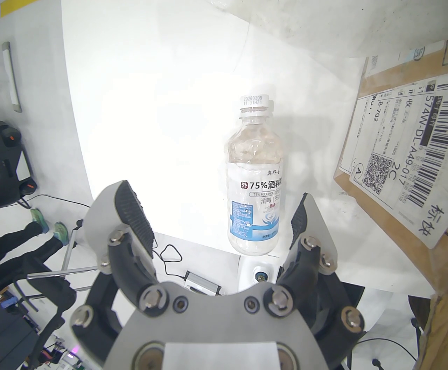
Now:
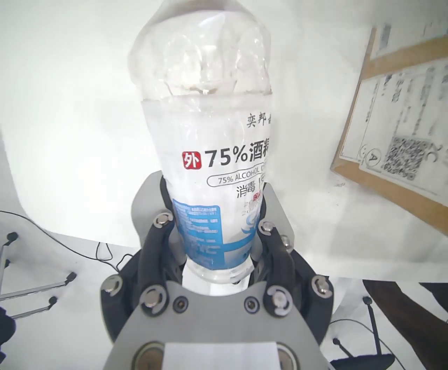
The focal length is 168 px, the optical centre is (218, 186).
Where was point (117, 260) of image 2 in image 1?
[161, 249]
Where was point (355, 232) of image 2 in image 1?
[367, 240]
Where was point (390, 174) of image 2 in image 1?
[366, 187]
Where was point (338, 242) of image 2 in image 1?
[348, 248]
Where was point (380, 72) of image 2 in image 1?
[369, 92]
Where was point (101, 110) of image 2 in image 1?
[148, 134]
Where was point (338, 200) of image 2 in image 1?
[344, 207]
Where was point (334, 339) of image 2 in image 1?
[374, 360]
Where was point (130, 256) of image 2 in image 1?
[171, 246]
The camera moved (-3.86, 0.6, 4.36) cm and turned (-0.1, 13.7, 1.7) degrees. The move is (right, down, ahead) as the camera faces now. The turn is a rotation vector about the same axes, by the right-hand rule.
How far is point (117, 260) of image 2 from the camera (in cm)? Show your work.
Match in image 1: (161, 249)
Lens distortion: small
Corrected for the turn = (161, 249) rotated by (0.1, -13.7, -1.7) degrees = (114, 259)
Shift in x = 114 - 117 = -3 px, too small to triangulate
Depth by eye ≈ 104.3 cm
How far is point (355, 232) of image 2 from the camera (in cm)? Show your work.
Match in image 1: (367, 240)
Lens distortion: too large to triangulate
Depth by eye ≈ 22.4 cm
